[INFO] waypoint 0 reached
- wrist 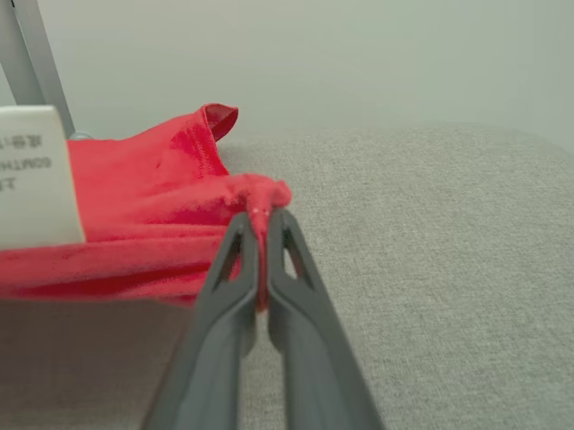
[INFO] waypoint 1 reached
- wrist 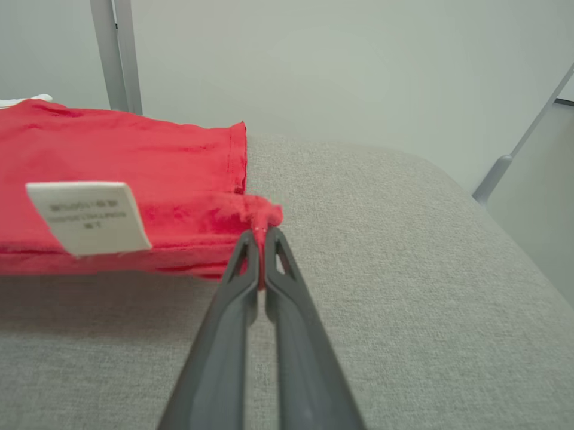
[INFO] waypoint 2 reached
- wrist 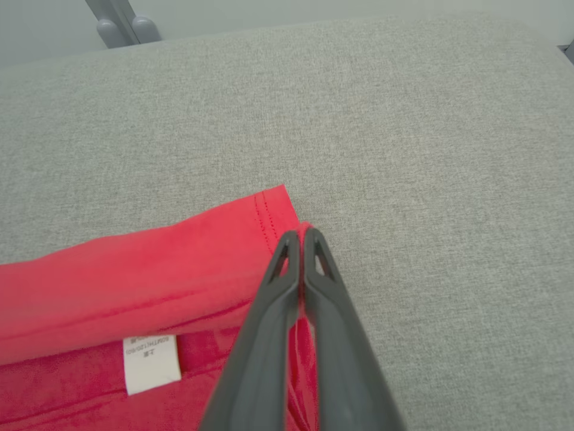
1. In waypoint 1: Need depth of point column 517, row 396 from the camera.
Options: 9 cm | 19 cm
19 cm
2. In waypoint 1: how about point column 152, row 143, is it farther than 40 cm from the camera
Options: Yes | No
No
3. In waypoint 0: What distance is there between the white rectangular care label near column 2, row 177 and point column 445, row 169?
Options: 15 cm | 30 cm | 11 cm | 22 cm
30 cm
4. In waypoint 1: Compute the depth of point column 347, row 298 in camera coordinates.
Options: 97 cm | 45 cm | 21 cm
21 cm
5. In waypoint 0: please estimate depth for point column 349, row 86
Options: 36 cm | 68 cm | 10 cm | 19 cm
68 cm
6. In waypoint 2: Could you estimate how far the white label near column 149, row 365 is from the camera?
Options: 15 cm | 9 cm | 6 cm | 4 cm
15 cm
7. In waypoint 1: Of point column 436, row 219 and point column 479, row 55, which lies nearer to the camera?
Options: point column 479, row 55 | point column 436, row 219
point column 436, row 219
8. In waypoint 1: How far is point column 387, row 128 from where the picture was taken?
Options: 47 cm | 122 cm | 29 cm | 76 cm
76 cm
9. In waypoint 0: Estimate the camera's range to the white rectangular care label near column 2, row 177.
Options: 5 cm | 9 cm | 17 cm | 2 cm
9 cm
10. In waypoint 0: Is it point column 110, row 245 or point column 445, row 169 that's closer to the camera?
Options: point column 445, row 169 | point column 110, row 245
point column 110, row 245
